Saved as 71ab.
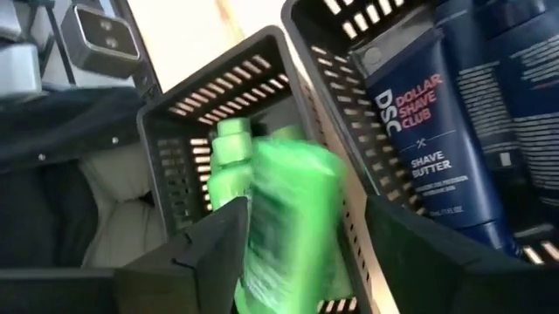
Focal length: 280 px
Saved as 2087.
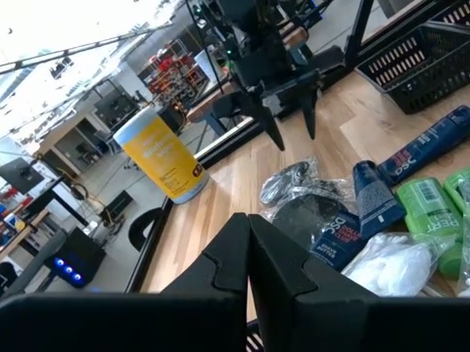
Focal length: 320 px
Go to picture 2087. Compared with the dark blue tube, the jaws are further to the left in the image.
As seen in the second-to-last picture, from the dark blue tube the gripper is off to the left.
